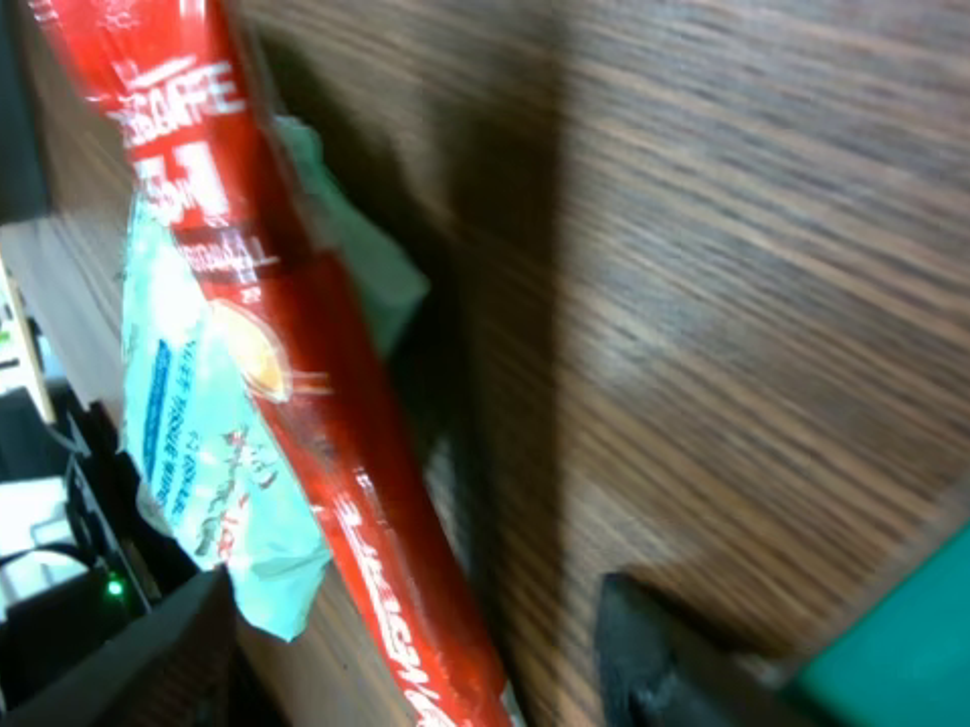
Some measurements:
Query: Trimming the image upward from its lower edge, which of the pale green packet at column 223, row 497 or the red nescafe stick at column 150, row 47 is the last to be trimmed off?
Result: the red nescafe stick
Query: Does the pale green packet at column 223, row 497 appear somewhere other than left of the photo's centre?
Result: no
